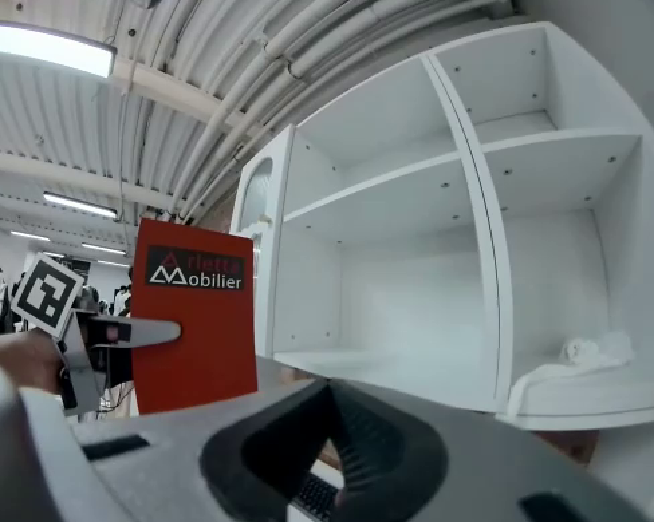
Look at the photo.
Input: Where along the depth axis is pixel (511,170), counting from the camera? I need it in cm. Answer in a sentence.
Output: Pixel (511,170) sits 22.7 centimeters from the camera.
Input: how far is pixel (457,375) from pixel (303,356) in real life
I need it in cm. Tell me briefly.
Output: Straight-line distance, pixel (303,356) to pixel (457,375): 29.5 centimeters.
Input: Which has the larger distance to the camera, pixel (422,105) or pixel (308,166)? Answer in a sentence.
Output: Between pixel (422,105) and pixel (308,166), the greater distance from the camera belongs to pixel (308,166).
